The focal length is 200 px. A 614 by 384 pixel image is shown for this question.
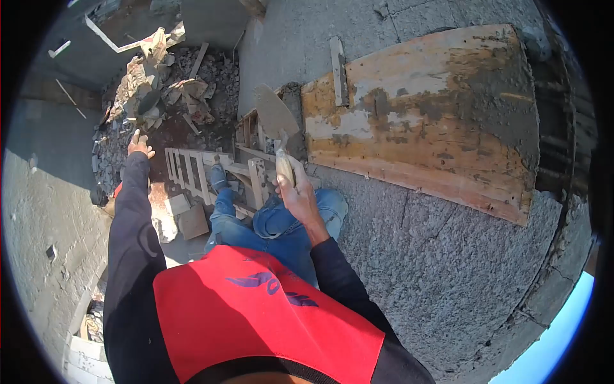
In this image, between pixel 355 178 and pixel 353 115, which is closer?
pixel 353 115

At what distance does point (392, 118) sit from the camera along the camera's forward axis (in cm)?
36.6

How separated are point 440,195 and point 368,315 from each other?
27.0 centimetres

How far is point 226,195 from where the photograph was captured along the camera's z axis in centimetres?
106.3

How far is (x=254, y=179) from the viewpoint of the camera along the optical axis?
0.851 meters

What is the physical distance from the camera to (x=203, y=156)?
1337mm

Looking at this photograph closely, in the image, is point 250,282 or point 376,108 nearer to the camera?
point 250,282

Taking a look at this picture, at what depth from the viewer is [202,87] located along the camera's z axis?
6.681 ft

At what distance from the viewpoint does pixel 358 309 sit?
344 millimetres

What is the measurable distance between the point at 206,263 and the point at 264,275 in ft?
0.375

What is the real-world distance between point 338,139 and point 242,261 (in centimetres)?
42.9

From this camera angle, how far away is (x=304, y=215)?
39.7cm

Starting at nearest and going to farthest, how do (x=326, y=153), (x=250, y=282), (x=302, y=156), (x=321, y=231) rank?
(x=250, y=282) < (x=321, y=231) < (x=326, y=153) < (x=302, y=156)

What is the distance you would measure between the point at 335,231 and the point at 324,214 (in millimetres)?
67

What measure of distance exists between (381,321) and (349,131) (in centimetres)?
47.5

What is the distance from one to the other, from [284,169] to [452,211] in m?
0.348

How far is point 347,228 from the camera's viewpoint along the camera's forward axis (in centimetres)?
62.8

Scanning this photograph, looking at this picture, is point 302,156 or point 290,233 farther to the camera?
point 302,156

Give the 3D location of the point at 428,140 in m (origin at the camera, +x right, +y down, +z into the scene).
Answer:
(0.226, -0.098, 0.300)

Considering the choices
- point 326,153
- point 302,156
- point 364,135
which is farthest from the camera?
point 302,156

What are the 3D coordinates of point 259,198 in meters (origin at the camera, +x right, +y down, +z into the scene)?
(-0.209, 0.020, 0.886)

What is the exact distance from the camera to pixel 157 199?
265.8 cm

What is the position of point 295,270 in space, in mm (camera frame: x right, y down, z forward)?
(-30, 249, 609)
